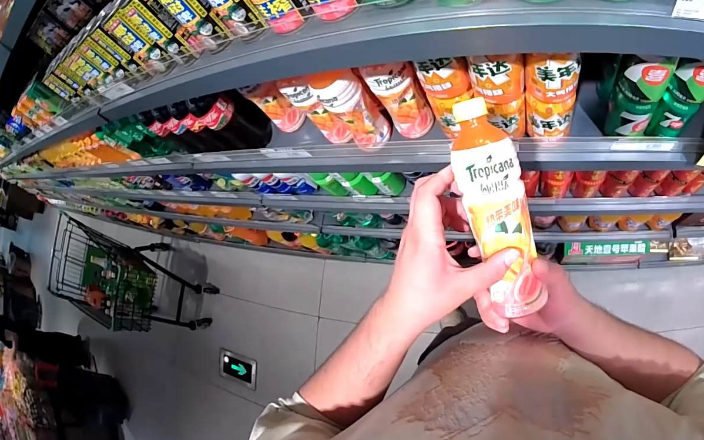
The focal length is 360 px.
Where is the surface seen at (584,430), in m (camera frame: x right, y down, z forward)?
(0.174, 0.184, 0.215)

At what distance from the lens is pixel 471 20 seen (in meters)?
0.27

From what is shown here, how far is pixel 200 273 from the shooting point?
2199 mm

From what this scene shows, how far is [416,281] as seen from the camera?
32.4cm

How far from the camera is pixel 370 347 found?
0.36 meters

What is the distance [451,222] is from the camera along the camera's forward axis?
37.2 cm

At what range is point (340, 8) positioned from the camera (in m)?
0.30

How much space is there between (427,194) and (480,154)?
61mm

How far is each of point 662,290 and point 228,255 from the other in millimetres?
2317

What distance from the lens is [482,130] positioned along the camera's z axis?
297 millimetres

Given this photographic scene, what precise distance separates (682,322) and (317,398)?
5.315ft

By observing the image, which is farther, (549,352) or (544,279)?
(549,352)

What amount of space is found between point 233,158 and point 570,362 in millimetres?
660

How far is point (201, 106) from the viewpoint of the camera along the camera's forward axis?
0.54m

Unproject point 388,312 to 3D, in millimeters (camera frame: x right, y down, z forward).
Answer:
(33, 91, 347)

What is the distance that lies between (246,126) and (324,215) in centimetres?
67.3

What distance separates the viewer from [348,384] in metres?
0.39

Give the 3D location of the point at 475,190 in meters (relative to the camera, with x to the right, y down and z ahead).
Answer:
(0.106, -0.024, 0.297)

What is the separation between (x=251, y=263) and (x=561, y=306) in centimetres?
193.2
